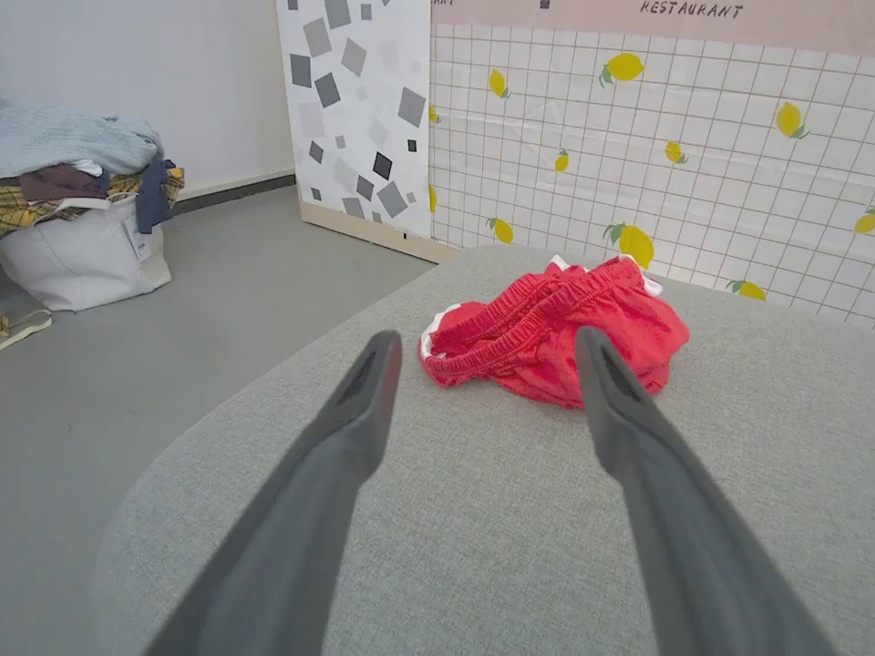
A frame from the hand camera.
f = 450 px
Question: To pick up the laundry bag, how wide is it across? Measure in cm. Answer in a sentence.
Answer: I'd estimate 21.4 cm.

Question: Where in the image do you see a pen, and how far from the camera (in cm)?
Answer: I can't answer that: there isn't a pen in the photo.

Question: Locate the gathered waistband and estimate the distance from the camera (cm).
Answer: (530, 305), 31.6 cm

